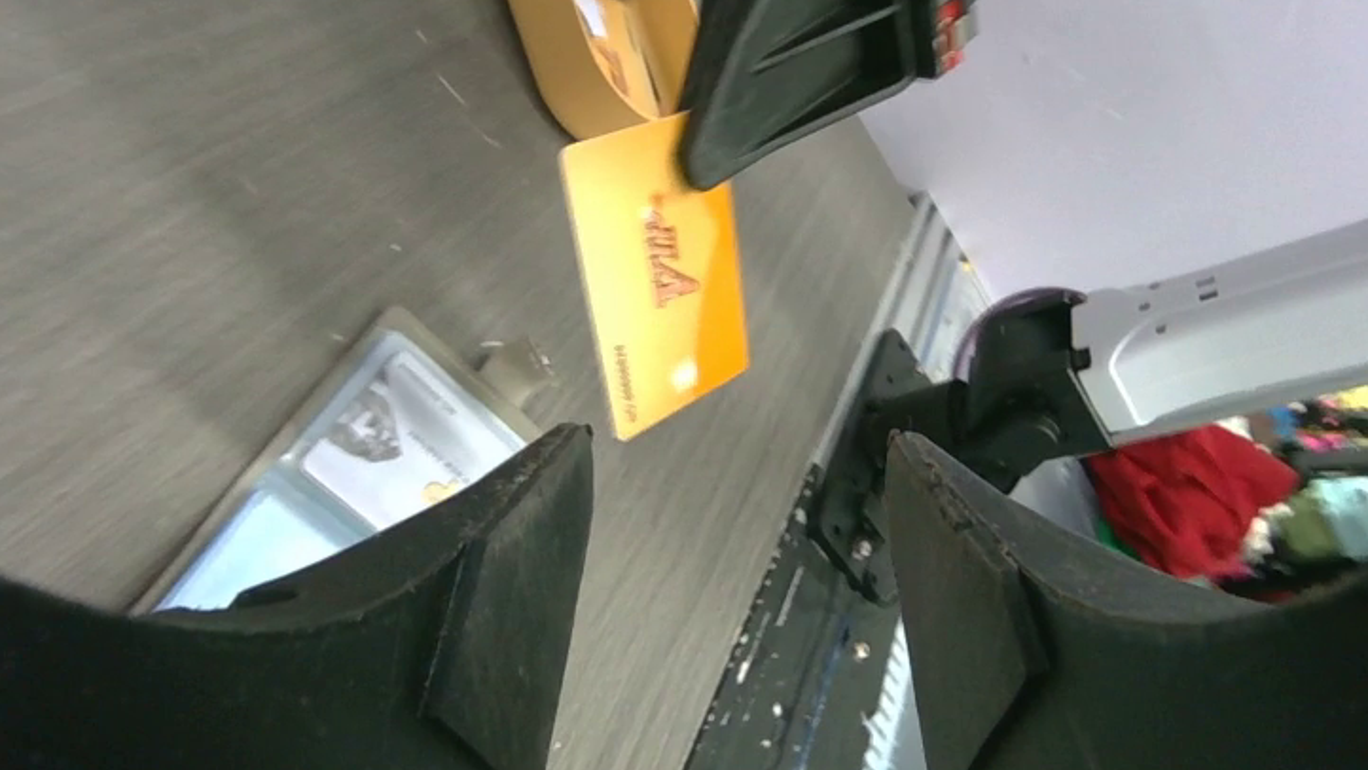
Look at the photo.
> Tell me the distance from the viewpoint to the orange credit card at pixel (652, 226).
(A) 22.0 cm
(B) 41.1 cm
A
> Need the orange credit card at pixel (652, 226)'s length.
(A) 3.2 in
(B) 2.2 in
A
